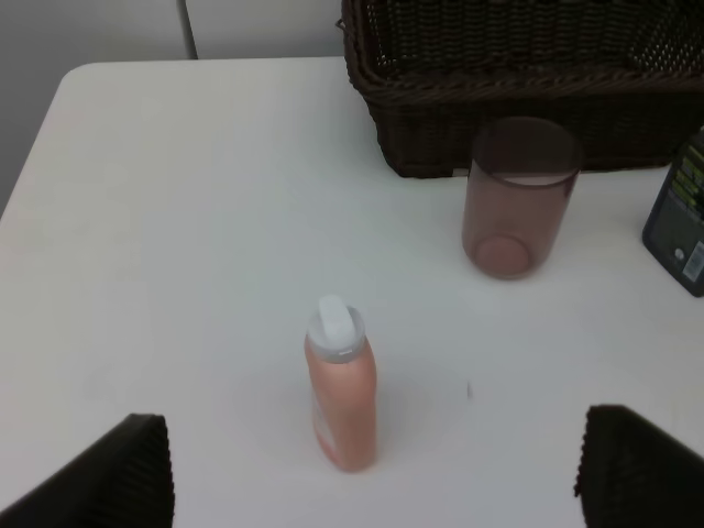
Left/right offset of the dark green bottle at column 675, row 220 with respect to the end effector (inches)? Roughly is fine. Close to 8 inches right.
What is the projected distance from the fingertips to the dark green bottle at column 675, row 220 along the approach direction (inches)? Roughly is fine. About 12 inches, forward only.
